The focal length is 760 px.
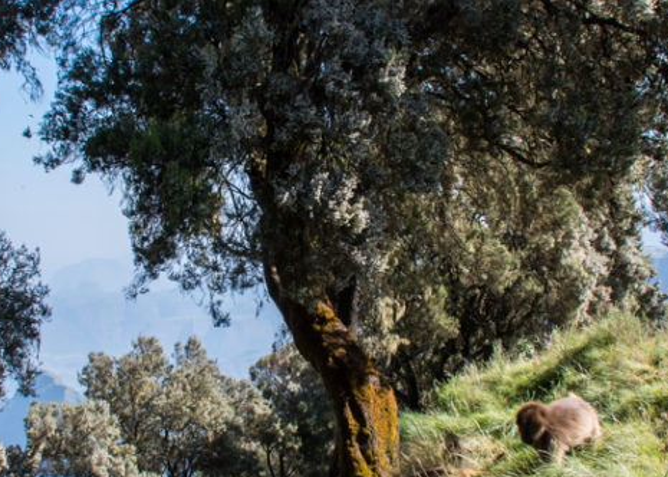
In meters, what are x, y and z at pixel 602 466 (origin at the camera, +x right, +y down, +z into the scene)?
(1.77, 1.51, 4.97)

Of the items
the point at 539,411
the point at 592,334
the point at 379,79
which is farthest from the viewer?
the point at 592,334

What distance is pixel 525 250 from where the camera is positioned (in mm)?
12563

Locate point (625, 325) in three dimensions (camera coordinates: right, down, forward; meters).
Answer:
(3.50, 1.05, 9.11)

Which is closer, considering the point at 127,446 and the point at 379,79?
the point at 379,79

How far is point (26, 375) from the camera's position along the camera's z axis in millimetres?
11730

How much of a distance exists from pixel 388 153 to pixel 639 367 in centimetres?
339

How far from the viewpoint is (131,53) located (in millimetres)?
9381

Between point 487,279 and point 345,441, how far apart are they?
25.5 ft

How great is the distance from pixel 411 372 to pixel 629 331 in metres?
15.4

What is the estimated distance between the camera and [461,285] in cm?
1374

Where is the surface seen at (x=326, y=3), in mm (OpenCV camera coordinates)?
(-77, -2431, 7981)

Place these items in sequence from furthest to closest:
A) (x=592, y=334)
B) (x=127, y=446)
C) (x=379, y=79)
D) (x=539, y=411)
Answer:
(x=127, y=446)
(x=592, y=334)
(x=379, y=79)
(x=539, y=411)

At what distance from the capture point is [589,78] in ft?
30.0

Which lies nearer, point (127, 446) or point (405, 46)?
point (405, 46)

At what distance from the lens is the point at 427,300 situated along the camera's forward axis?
18.6 metres

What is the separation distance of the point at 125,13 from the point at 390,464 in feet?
21.5

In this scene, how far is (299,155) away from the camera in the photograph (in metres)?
8.25

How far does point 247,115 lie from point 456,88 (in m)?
3.30

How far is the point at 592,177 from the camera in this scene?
8231 millimetres

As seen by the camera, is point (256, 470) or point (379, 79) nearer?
point (379, 79)

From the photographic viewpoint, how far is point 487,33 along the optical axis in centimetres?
893

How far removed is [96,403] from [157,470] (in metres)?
3.91
